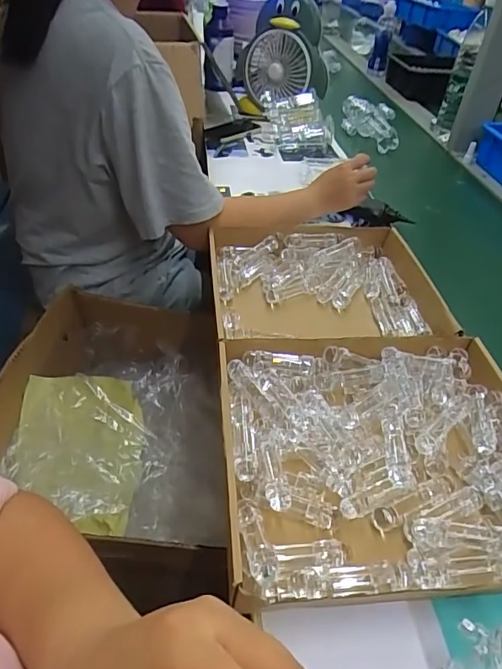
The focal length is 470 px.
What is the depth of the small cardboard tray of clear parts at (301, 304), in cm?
68.8
